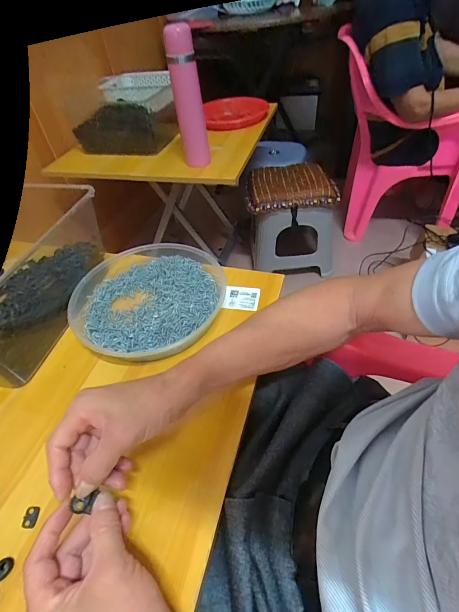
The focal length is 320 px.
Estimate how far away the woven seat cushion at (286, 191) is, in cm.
110.5
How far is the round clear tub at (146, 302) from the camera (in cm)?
49.2
